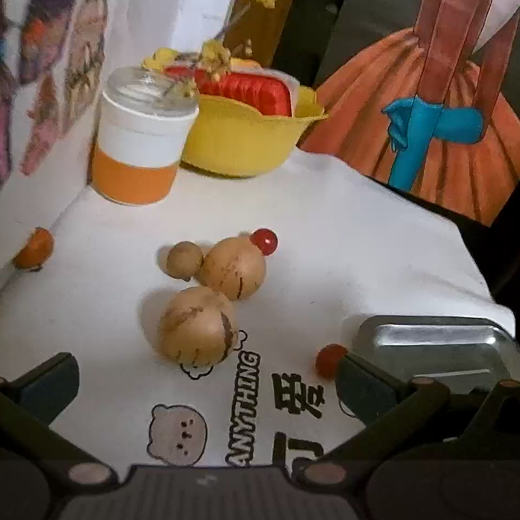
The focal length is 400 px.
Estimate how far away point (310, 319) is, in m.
0.300
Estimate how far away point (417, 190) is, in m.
0.829
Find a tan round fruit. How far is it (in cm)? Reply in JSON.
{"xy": [198, 322], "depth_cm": 21.9}
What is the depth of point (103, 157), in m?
0.325
